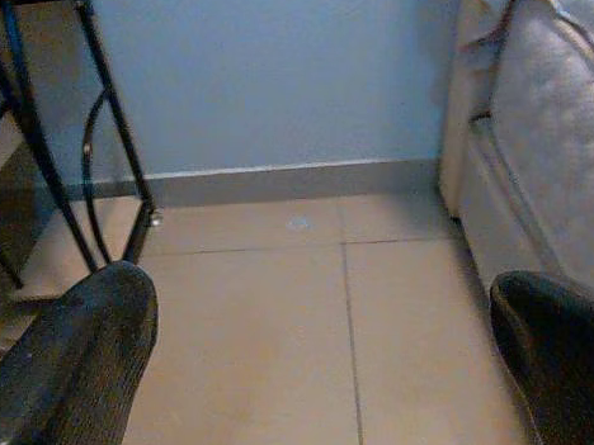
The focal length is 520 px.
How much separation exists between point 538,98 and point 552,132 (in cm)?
7.1

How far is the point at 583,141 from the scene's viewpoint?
0.58 meters

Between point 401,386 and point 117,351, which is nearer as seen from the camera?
point 117,351

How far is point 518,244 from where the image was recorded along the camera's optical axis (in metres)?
0.76

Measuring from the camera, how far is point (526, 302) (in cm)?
8.9

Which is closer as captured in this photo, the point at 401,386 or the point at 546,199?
the point at 546,199

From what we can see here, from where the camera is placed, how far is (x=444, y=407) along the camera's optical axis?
0.81 m

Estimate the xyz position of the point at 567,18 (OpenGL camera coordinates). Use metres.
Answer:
(0.327, 0.247, -0.637)

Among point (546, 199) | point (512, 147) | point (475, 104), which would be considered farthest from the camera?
point (475, 104)

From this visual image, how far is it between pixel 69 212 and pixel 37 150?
4.49 inches

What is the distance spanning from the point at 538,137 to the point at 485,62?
0.874 feet

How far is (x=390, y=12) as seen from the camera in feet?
3.31

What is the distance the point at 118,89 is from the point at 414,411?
883 millimetres

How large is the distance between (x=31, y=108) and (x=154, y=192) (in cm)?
57.9

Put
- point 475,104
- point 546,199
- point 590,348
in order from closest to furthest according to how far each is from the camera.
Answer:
point 590,348
point 546,199
point 475,104

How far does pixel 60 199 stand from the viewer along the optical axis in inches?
31.20

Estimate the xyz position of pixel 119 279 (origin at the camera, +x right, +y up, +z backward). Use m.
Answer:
(-0.031, -0.010, -0.088)

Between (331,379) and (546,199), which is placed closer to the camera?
(546,199)

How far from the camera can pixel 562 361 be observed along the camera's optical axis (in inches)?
3.09

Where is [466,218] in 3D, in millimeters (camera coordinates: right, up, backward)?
(341, 7, -1049)

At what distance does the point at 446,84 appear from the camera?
1.10 m

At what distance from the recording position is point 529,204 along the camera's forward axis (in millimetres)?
724

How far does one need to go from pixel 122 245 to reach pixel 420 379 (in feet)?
2.22
